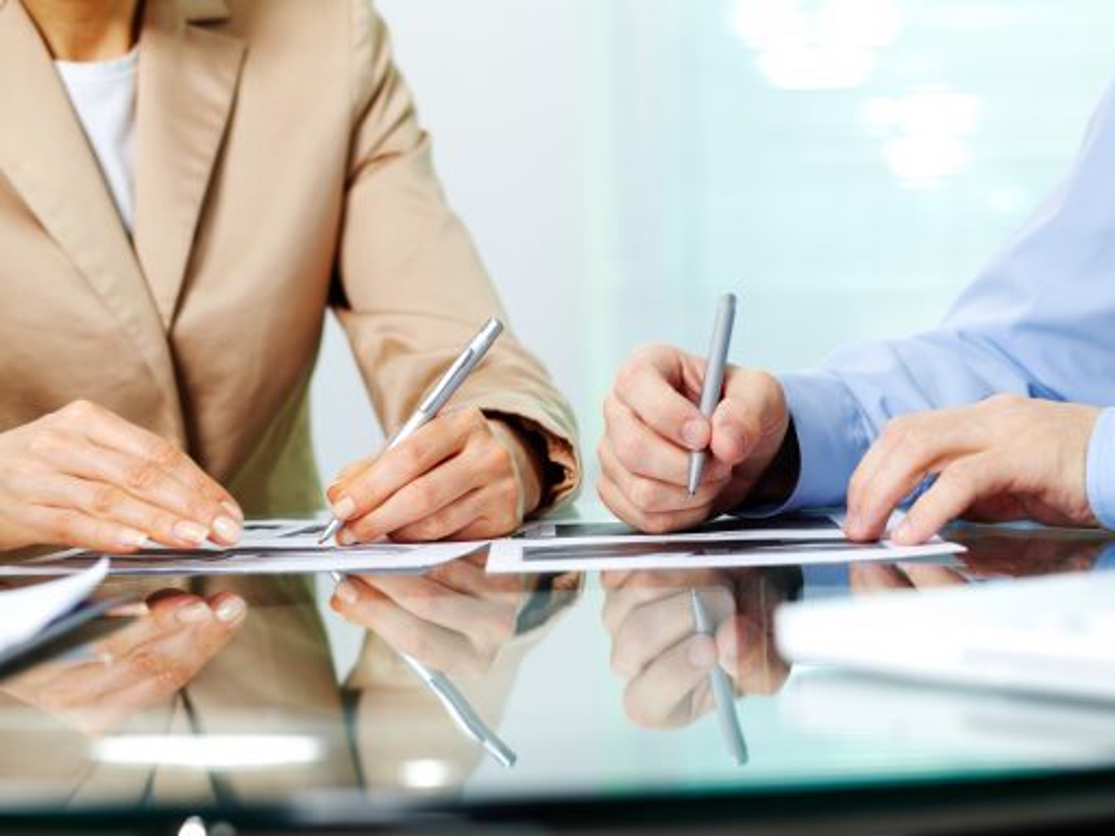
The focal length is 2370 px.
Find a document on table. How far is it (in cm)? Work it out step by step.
Position in the image: (695, 545)
Opposite edges: (491, 549), (957, 545)
Span in the image = √((957 − 491)² + (549 − 545)²) = 466 px
True span ≈ 24.4 cm
Distance = focal length × true span ÷ span in the image = 2370 × 24.4 ÷ 466 = 124.1 cm
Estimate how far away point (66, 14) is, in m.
1.723
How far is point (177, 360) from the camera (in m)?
1.712
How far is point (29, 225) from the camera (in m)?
1.654
